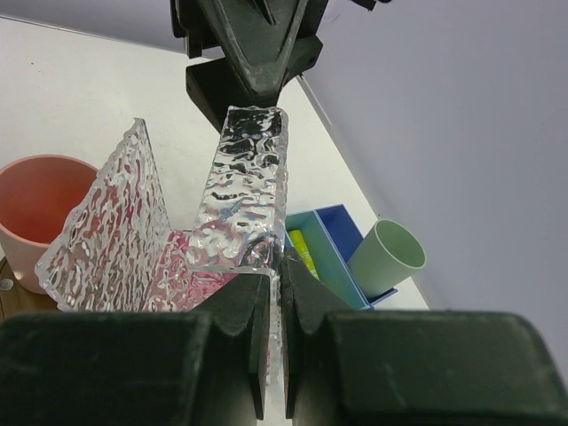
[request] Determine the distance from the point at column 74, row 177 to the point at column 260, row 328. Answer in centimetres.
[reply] 29.1
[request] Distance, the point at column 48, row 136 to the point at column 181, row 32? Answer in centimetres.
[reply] 36.3
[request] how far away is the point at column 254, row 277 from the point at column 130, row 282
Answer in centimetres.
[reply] 9.1
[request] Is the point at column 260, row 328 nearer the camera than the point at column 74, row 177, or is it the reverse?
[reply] point at column 260, row 328
